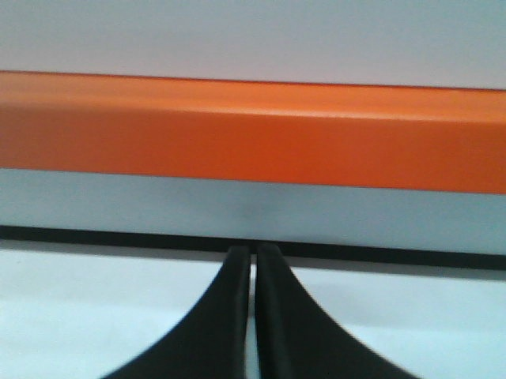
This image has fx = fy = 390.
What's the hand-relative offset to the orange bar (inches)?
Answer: Right: 1.3in, up: 1.7in, back: 0.2in
